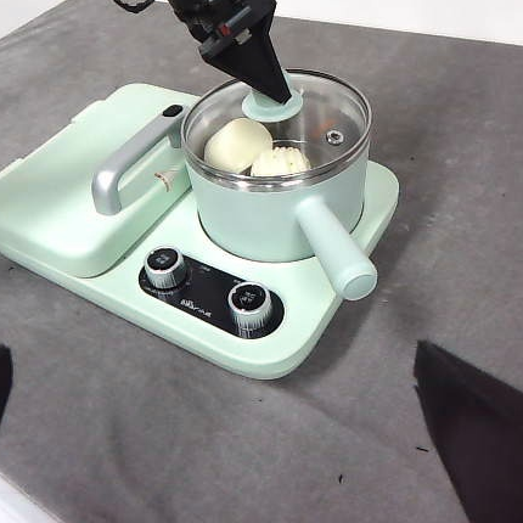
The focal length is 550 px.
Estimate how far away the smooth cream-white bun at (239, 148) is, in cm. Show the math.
Actual size ≈ 3.8 cm
Edges: (222, 129), (251, 162)
Size in the image = √((251 - 222)² + (162 - 129)²) = 44 px
Distance = focal length × actual size / size in the image = 550 × 3.8 / 44 = 47.5 cm
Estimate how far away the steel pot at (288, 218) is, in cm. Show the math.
Actual size ≈ 14.0 cm
Edges: (193, 188), (364, 183)
Size in the image = √((364 - 193)² + (188 - 183)²) = 171 px
Distance = focal length × actual size / size in the image = 550 × 14.0 / 171 = 45.0 cm
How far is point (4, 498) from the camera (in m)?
0.41
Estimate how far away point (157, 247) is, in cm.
47.2
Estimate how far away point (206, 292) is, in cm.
44.9
